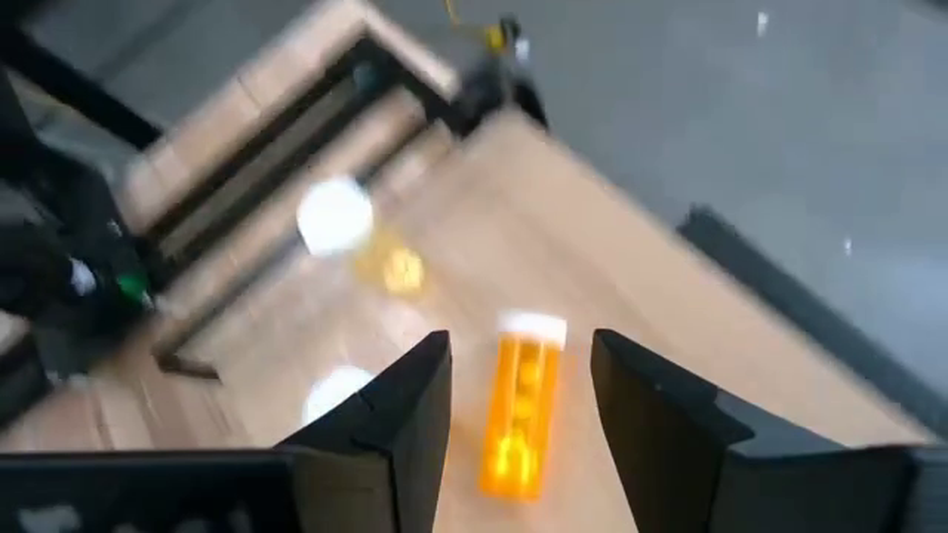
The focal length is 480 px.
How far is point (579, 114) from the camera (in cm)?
143.6
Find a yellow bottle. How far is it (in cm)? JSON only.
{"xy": [350, 230], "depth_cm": 16.5}
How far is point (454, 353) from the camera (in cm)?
20.3
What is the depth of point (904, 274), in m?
1.043
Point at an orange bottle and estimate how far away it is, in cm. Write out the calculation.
Pixel: (520, 410)
Edges: (508, 497), (535, 316)
Span in the image = √((535 − 508)² + (497 − 316)²) = 183 px
Real span ≈ 6.9 cm
Distance from the camera = focal length × real span / span in the image = 480 × 6.9 / 183 = 18.1 cm
